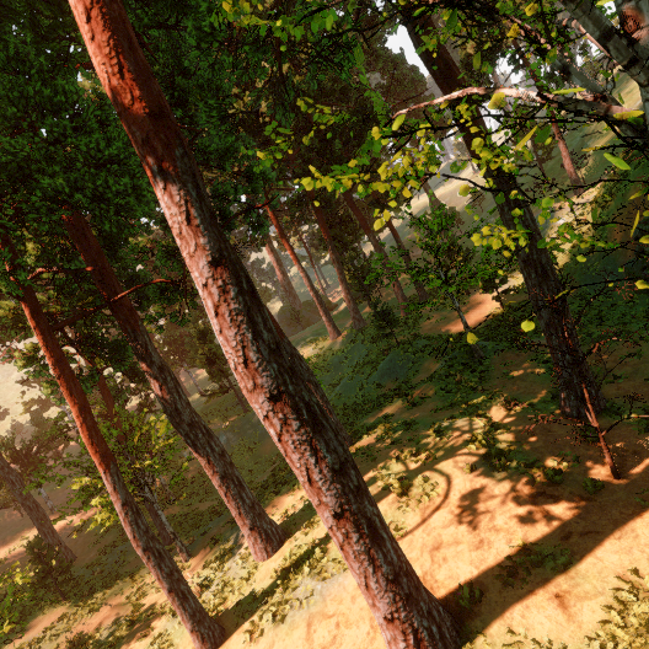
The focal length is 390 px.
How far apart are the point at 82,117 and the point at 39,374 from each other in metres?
7.34

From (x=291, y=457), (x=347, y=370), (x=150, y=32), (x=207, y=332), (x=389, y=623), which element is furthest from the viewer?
(x=207, y=332)

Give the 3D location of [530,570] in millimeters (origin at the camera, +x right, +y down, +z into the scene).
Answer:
(4544, 5482, 8588)

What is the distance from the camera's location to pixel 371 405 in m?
22.2

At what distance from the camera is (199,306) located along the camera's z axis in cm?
4269

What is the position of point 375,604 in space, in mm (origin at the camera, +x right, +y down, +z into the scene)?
(984, 5478, 7436)

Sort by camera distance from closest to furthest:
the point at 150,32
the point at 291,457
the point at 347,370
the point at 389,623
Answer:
the point at 291,457 → the point at 389,623 → the point at 150,32 → the point at 347,370

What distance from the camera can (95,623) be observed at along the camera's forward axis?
51.6 feet

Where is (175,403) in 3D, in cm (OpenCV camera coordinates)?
(-497, 266, 1274)

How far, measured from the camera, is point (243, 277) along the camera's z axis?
6696mm

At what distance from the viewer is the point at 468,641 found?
7720mm

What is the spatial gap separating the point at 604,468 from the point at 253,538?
10932 mm

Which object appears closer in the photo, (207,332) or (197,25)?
(197,25)

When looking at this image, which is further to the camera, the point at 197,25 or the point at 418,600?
the point at 197,25

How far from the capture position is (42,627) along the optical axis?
17.1m

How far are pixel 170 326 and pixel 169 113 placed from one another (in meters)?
46.3

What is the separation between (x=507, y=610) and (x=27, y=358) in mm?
13908

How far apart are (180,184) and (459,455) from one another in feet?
38.4

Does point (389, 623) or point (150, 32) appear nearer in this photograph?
point (389, 623)

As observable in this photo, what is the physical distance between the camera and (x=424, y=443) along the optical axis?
48.1 feet

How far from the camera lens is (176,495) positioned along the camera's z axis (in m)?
26.4

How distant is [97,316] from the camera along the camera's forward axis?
469 inches

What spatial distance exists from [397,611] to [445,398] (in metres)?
11.4
